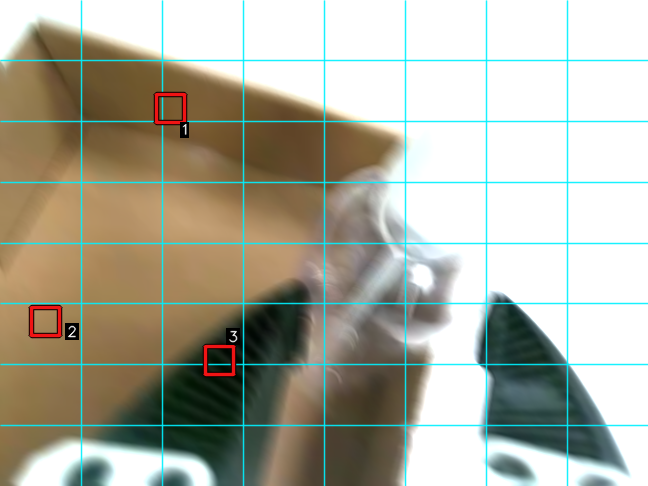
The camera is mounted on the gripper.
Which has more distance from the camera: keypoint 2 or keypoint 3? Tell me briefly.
It's keypoint 2.
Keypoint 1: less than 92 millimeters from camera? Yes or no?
no
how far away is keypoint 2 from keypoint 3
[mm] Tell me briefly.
approx 123 millimeters
